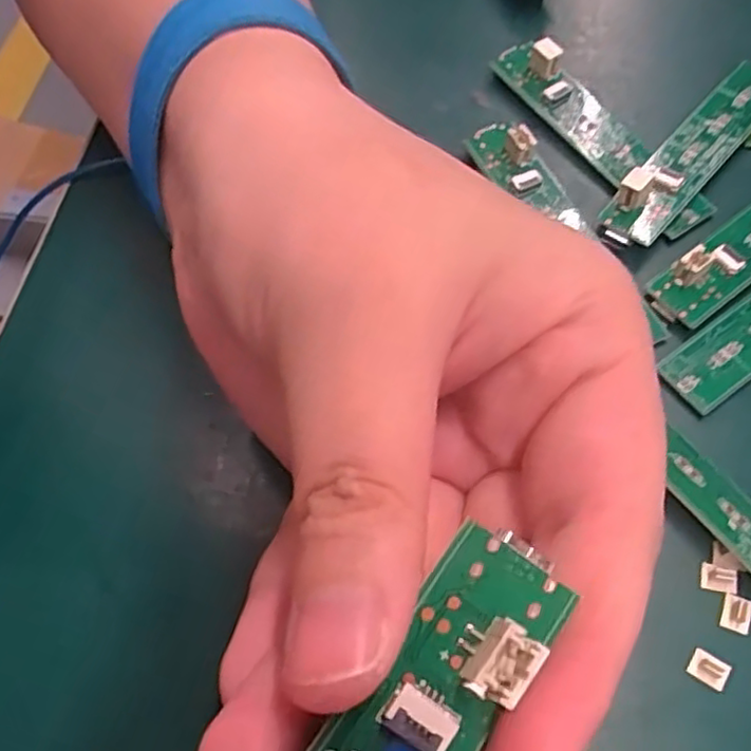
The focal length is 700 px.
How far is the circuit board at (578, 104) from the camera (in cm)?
20.8
